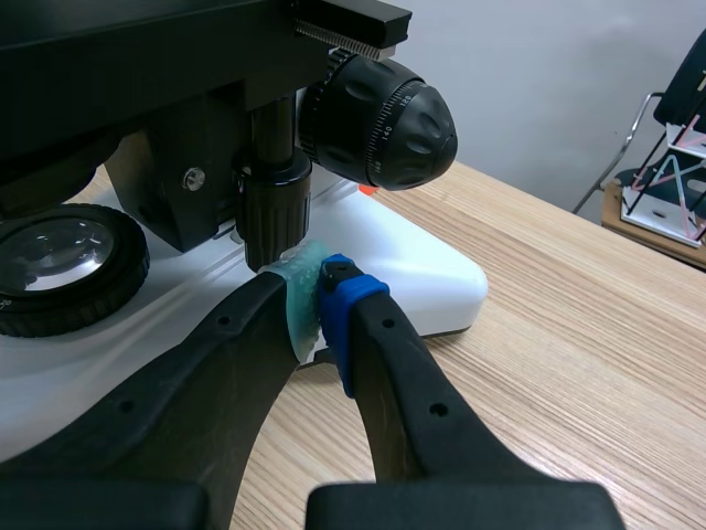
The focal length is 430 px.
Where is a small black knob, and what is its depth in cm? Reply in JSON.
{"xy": [376, 126], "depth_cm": 16.6}
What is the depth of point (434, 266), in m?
0.240
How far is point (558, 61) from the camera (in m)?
1.077
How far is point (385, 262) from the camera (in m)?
0.231
